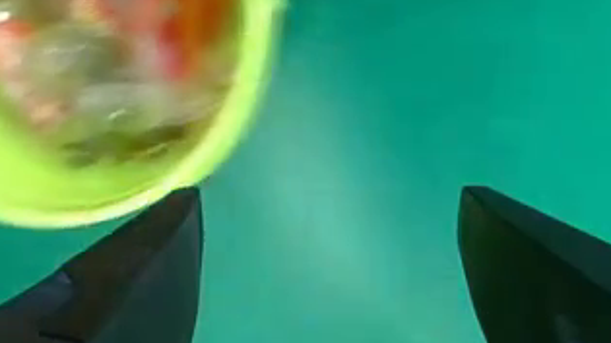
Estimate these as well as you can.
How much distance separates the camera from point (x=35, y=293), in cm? 6.9
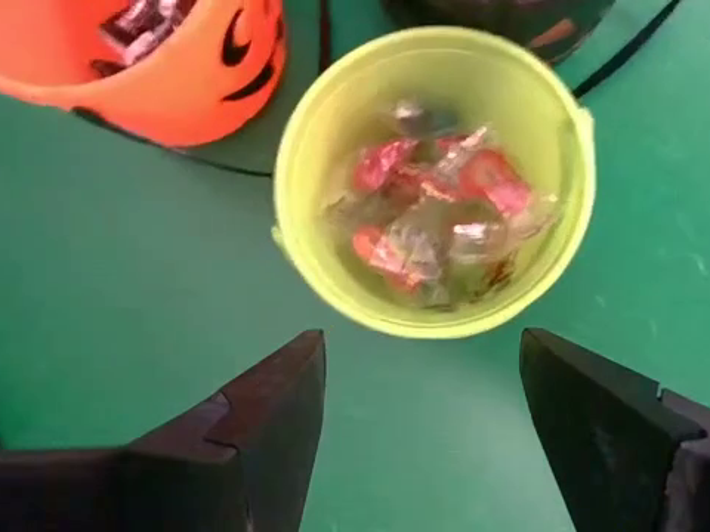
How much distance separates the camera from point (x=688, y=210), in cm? 30.4
